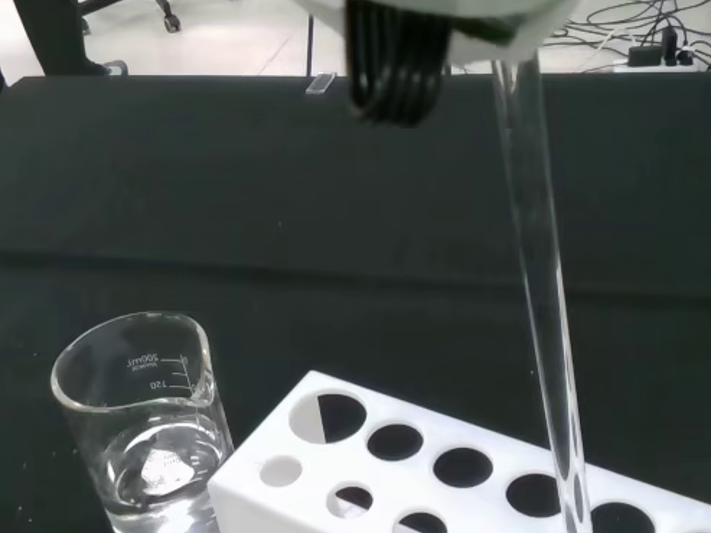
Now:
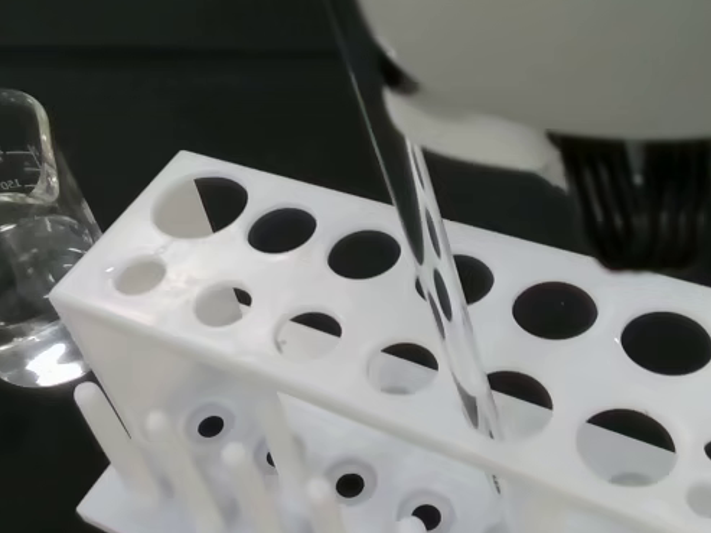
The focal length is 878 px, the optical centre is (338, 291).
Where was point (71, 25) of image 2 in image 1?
[191, 245]
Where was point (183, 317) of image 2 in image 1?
[318, 508]
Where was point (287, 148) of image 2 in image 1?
[375, 362]
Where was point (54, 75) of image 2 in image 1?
[176, 287]
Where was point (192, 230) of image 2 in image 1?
[315, 437]
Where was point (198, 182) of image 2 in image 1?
[320, 398]
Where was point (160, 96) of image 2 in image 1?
[267, 310]
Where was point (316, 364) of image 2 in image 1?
out of view
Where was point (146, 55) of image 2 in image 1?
[255, 275]
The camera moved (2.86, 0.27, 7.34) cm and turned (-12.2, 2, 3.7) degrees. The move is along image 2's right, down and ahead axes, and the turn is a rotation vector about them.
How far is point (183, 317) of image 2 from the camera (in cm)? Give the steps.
Match in image 1: (318, 508)
Lens distortion: small
With the camera's turn undone = (318, 508) rotated by (12.2, -2, -3.7) degrees = (296, 319)
Shift in x = 296 − 183 = 113 px
Pixels from centre = 296 − 338 = -42 px
Depth = (focal length × move right − pixels from centre × move ahead) ÷ shift = (878 × 2.86 − (-42) × 7.34) ÷ 113 = (2511.08 − (-308.28)) ÷ 113 = 2819.36 ÷ 113 = 25.0 cm
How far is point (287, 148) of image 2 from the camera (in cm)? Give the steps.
Match in image 1: (375, 362)
Lens distortion: small
With the camera's turn undone = (375, 362) rotated by (12.2, -2, -3.7) degrees = (343, 173)
Shift in x = 343 − 287 = 56 px
Pixels from centre = 343 − 338 = 5 px
Depth = (focal length × move right − pixels from centre × move ahead) ÷ shift = (878 × 2.86 − 5 × 7.34) ÷ 56 = (2511.08 − 36.7) ÷ 56 = 2474.38 ÷ 56 = 44.2 cm
